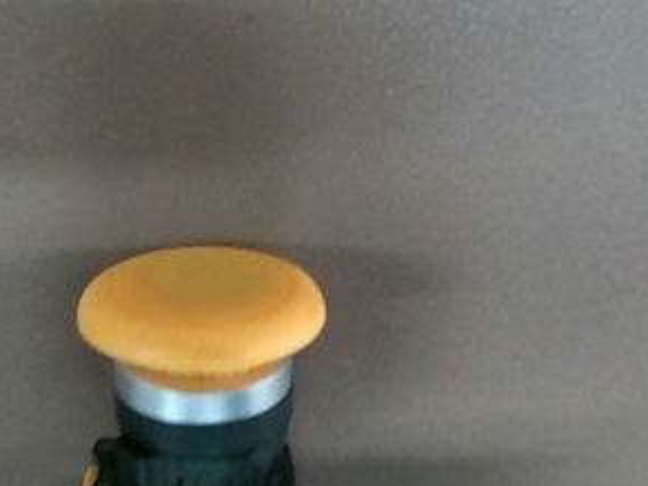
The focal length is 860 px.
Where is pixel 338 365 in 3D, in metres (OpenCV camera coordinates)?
(0.002, 0.023, 0.161)

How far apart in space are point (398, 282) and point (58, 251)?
0.06m

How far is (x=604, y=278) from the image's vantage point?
0.16 meters

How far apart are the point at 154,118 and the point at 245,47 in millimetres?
20

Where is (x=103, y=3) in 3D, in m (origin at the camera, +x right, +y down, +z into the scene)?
(-0.036, -0.039, 0.138)

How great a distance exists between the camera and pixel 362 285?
0.515 ft

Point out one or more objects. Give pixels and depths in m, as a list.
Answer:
- yellow button (198,473): 0.135 m

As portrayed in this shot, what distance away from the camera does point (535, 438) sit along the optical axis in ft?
0.55

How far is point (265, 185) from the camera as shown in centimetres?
15.0

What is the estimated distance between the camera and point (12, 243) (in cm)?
14.9

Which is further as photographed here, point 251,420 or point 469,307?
point 469,307

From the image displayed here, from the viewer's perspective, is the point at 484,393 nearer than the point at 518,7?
No

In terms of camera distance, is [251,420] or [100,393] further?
[100,393]

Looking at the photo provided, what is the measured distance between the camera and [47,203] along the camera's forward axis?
0.15 m

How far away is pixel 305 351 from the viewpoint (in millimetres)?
160

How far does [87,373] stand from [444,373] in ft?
0.22

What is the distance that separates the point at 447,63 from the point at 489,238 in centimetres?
3.2

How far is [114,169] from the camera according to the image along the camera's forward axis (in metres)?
0.15
